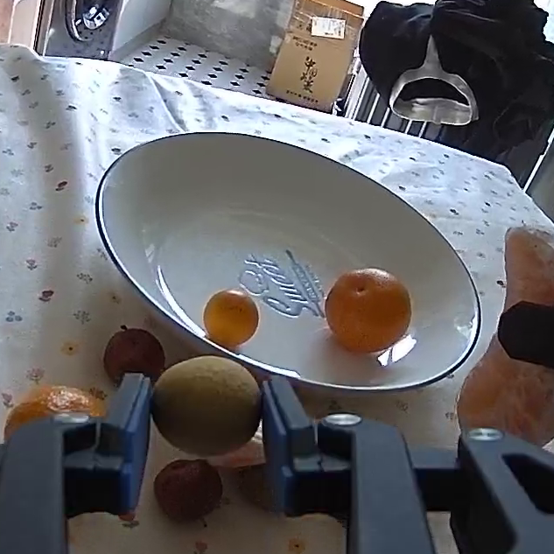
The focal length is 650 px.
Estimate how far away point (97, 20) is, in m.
1.99
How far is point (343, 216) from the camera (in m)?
0.40
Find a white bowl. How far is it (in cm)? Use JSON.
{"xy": [199, 215], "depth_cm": 37.2}
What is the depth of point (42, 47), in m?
1.72
